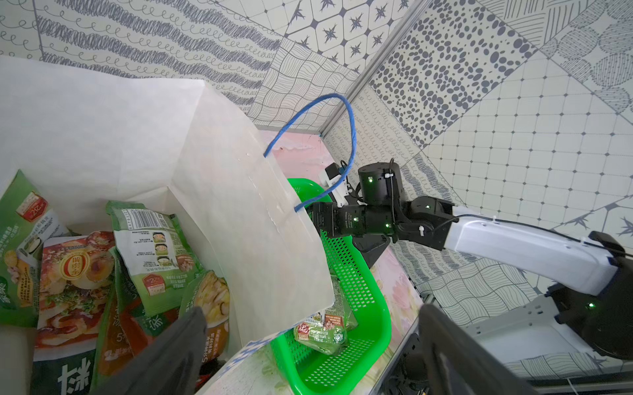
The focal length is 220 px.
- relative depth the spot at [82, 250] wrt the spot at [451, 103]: -0.409 metres
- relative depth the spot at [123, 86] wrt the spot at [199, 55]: -0.292 metres
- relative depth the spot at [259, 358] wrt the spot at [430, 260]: -0.395 metres
